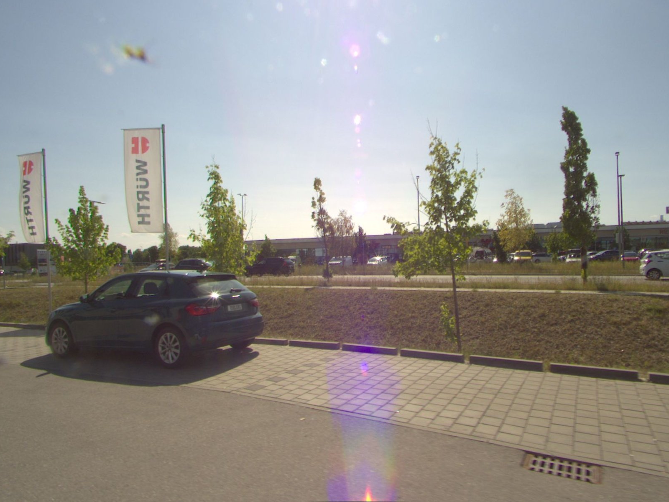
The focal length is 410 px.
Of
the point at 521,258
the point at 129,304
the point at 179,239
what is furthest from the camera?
the point at 179,239

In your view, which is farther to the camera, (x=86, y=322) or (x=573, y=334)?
(x=573, y=334)

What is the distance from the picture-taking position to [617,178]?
1475 inches

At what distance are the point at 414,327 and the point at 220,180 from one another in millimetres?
8155

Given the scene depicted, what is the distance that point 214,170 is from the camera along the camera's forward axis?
568 inches

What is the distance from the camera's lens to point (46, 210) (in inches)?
760

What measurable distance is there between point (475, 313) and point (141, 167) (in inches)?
532

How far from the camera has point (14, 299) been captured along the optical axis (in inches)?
883

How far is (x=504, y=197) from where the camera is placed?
3663 cm

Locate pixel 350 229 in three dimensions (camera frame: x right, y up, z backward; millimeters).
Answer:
(1719, 2152, -43901)

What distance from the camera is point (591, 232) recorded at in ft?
52.2

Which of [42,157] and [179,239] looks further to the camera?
[179,239]

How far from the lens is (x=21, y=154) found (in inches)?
782

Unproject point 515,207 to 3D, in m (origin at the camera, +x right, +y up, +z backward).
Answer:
(16.48, 3.76, -36.47)

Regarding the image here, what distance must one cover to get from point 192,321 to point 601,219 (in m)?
16.3

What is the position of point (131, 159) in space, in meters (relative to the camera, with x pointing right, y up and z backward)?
(-7.84, 3.39, -16.46)

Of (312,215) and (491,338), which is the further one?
(312,215)

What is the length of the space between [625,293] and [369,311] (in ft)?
29.6

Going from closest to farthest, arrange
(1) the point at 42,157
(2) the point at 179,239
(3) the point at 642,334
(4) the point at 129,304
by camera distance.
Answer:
(4) the point at 129,304 → (3) the point at 642,334 → (1) the point at 42,157 → (2) the point at 179,239

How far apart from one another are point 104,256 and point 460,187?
13989mm

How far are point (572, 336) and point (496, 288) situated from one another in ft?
20.1

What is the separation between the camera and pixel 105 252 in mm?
16898

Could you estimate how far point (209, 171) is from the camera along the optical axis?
1431 cm
